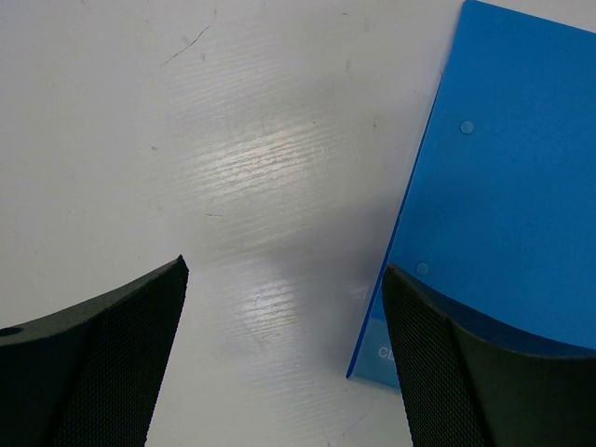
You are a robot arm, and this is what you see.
Operator: Camera-to-spot at pixel 49,286 range? No need to be exact.
Robot: 10 inches.
Operator: Is the spot at pixel 548,314 further back in the scene than the spot at pixel 156,378?
Robot: Yes.
Operator: Estimate the distance between the camera and the spot at pixel 122,63. No need to be exact.
Robot: 9 inches.
Operator: Give me the depth of the spot at pixel 294,317. No need to be exact.
Robot: 9 inches.
Operator: Range to the spot at pixel 180,237? No need to be exact.
Robot: 9 inches.
Operator: Measure how far the spot at pixel 122,63 and the spot at pixel 399,40 are from each other. No need to be exact.
Robot: 7 inches.
